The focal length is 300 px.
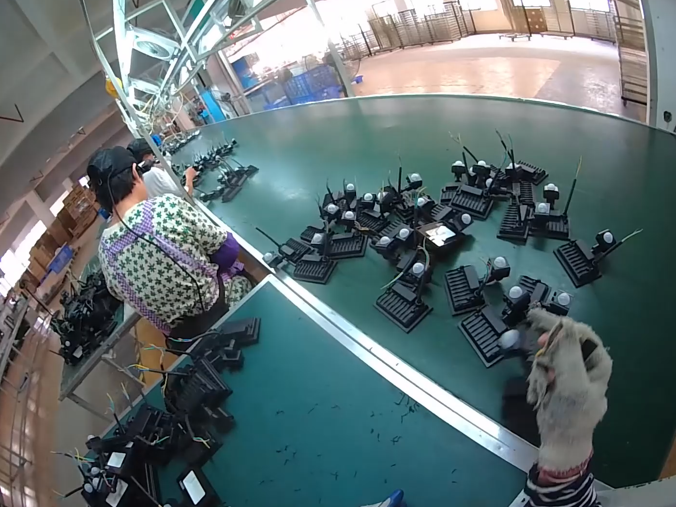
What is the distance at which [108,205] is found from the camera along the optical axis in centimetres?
70.1

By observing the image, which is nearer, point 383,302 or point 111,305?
point 383,302

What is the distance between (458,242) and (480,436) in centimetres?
45.2

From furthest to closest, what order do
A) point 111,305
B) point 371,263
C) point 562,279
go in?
point 111,305, point 371,263, point 562,279

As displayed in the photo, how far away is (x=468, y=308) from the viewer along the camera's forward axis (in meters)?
0.52

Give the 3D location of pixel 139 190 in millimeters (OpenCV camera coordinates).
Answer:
(-614, -195, 759)

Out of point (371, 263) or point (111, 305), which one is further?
point (111, 305)

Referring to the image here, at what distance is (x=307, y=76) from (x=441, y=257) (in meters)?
4.64

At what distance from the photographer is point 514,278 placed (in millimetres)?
529

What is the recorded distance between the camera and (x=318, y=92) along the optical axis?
15.178 ft

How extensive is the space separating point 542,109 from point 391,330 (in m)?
1.12

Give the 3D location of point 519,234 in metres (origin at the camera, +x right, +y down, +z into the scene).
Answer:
(0.410, -0.041, 0.583)

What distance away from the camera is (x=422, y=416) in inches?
16.37

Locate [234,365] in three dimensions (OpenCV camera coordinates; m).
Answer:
(-0.241, 0.261, 0.627)

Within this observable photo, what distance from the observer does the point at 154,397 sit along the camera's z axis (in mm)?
563

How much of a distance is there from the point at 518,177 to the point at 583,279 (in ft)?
1.19

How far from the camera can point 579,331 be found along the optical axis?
0.18 m

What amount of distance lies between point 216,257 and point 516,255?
82.7 centimetres

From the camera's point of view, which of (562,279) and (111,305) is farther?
(111,305)

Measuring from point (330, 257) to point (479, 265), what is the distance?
0.37 m

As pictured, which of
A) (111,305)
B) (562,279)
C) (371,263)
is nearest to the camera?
(562,279)

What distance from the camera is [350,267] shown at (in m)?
0.75

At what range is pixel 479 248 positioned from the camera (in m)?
0.63
